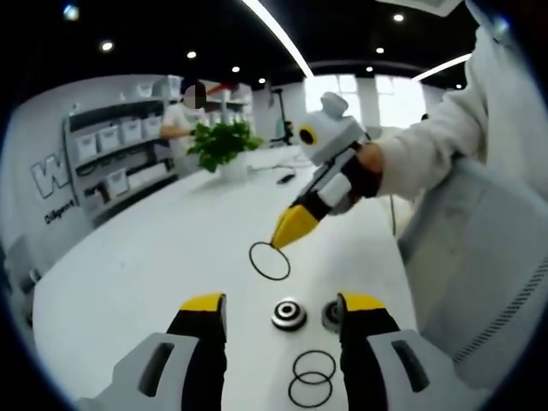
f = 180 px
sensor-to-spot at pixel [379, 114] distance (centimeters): 398.8
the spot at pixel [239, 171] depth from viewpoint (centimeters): 83.7
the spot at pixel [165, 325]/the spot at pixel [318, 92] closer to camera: spot at pixel [165, 325]
